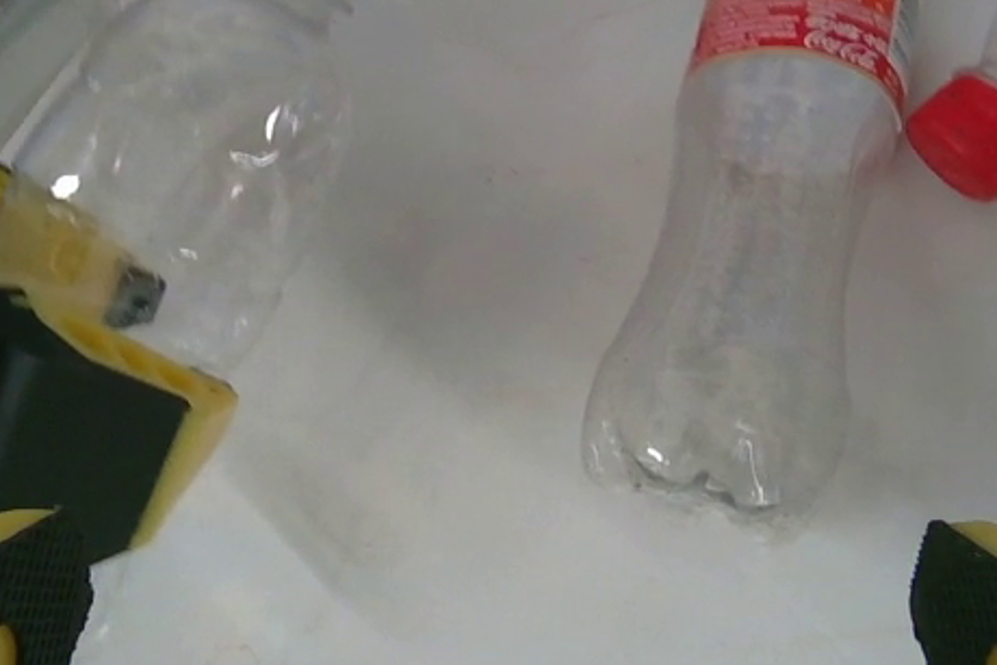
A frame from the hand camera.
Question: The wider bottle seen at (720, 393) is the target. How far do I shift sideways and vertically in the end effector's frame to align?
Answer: right: 51 mm / down: 43 mm

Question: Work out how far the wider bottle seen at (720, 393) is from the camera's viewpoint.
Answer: 194 mm

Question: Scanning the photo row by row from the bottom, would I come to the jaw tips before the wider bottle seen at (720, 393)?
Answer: yes

